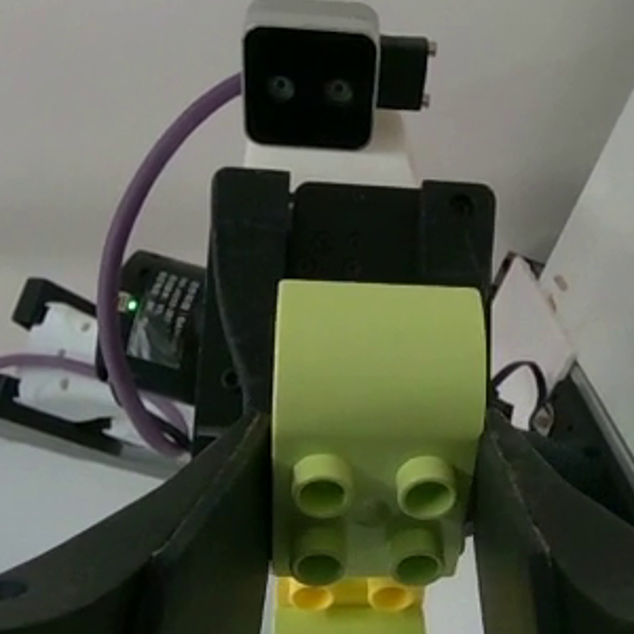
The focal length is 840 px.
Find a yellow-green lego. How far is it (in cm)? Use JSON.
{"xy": [381, 364], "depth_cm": 12.5}
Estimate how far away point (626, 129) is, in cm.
65.1
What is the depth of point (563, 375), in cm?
62.0
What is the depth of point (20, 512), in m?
0.82
